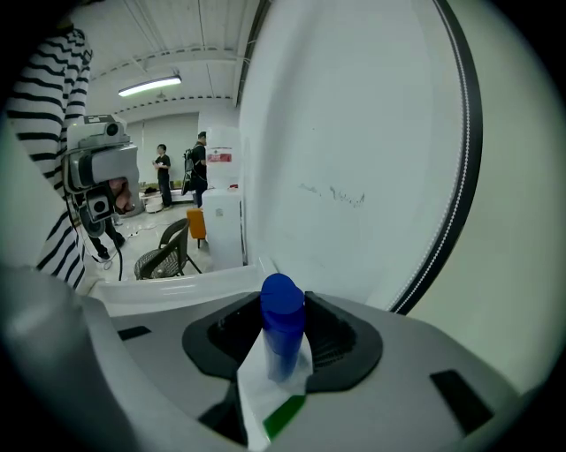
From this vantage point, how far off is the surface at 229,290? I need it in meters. Around 0.281 m.
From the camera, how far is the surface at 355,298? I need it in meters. Somewhere near 0.101 m.
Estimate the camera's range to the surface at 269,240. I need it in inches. 15.0 in, roughly.
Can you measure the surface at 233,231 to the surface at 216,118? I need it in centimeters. 372.3 cm
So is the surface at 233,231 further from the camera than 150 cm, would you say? Nope
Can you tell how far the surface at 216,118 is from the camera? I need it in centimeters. It's roughly 281.2 cm from the lens.
